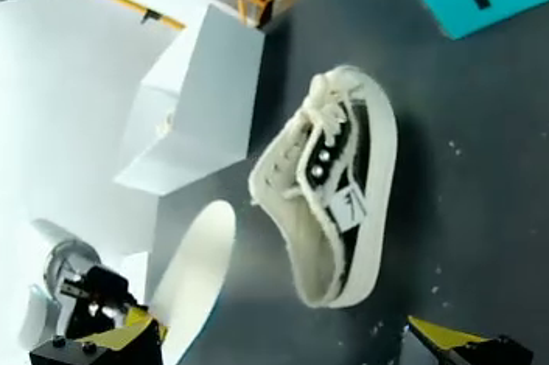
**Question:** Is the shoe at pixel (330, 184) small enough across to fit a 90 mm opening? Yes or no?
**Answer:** no

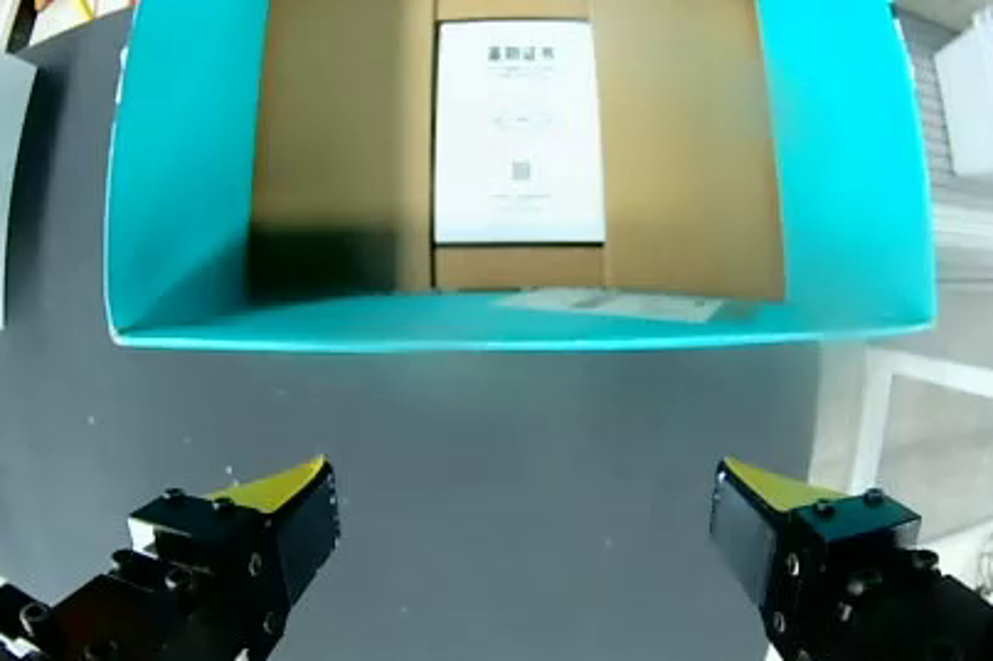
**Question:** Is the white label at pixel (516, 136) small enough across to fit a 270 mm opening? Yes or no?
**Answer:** yes

